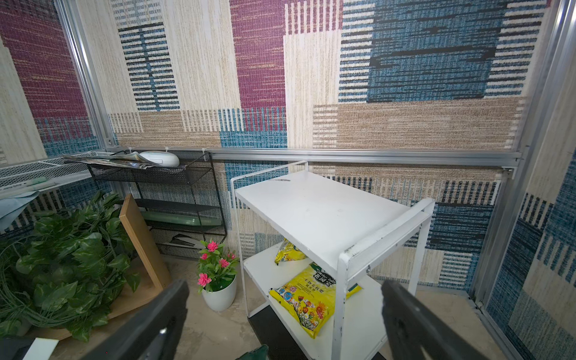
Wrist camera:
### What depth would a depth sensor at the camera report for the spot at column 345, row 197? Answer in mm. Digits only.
379

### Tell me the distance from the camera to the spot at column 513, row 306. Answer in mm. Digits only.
506

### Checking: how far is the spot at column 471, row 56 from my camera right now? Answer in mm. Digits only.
450

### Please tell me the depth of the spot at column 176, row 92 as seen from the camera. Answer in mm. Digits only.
616

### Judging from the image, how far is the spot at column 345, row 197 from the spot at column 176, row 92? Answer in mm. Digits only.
576

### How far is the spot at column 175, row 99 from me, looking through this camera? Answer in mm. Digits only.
625

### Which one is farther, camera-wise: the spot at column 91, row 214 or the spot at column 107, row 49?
spot at column 107, row 49

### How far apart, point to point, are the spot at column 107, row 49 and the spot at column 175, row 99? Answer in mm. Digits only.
247

